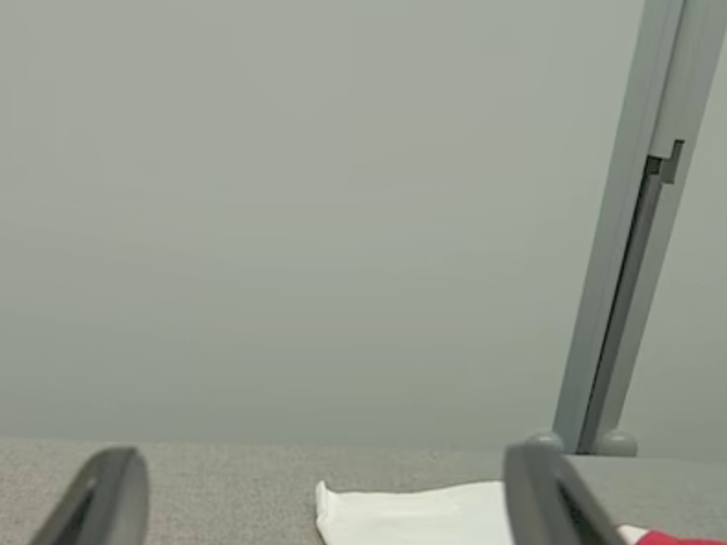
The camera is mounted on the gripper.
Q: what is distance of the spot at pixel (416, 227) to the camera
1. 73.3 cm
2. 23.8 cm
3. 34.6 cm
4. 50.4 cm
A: 1
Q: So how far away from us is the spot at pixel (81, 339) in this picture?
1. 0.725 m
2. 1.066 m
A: 1
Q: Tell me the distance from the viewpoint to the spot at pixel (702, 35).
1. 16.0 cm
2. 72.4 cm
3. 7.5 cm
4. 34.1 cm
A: 2
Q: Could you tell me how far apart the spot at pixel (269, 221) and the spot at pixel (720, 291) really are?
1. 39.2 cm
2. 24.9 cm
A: 1
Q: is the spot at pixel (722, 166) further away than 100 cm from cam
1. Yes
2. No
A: 2
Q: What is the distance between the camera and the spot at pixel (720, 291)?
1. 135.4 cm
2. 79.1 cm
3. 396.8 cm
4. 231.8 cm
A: 2
